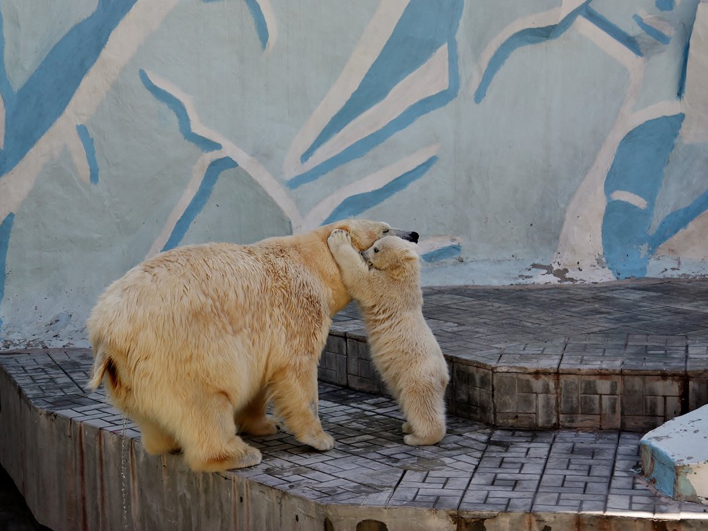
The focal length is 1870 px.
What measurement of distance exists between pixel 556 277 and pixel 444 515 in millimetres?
7182

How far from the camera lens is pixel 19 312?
11733 mm

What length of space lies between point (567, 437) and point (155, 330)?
2192 mm

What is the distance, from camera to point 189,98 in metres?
12.2

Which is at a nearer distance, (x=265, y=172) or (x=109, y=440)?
(x=109, y=440)

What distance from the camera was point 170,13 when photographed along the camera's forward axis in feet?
39.4

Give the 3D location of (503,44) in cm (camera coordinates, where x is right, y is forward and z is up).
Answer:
(107, 1335, 157)

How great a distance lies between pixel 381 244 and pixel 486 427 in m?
1.10

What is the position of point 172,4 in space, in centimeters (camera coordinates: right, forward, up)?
(-116, 1199, 167)

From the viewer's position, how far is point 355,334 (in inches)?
392

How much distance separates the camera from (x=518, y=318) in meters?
10.9

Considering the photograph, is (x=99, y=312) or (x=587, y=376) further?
(x=587, y=376)

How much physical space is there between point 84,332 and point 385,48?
9.54ft

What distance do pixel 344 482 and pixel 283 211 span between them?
19.0ft

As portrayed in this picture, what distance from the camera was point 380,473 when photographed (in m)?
7.28

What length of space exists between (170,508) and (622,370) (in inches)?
82.2

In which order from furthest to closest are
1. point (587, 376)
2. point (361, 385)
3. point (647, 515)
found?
point (361, 385) > point (587, 376) > point (647, 515)

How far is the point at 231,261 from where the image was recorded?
24.7 feet

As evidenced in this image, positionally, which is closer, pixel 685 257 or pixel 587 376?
pixel 587 376

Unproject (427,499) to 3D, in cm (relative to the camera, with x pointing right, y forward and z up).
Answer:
(26, 665, -83)

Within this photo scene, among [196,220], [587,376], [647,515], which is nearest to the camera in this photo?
[647,515]

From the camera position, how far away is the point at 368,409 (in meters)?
9.33

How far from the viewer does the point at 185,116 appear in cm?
1217
